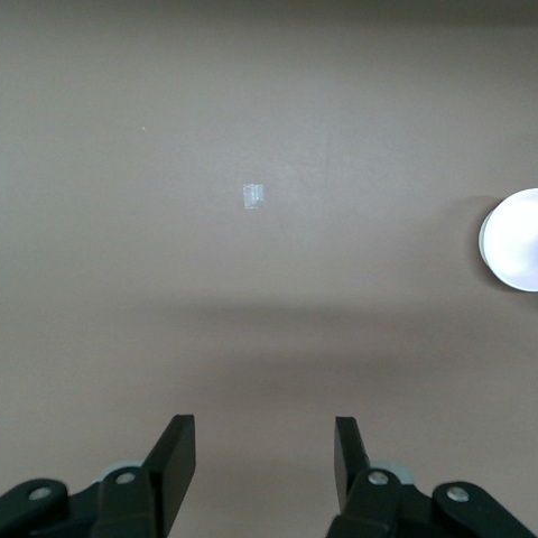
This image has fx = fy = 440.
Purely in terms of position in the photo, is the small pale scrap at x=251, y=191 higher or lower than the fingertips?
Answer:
higher
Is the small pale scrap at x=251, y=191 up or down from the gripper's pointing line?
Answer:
up
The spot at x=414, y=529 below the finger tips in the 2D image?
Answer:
yes
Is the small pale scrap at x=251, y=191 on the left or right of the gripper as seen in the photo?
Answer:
left
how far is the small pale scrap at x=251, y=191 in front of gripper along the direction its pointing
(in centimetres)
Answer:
roughly 39.5 centimetres
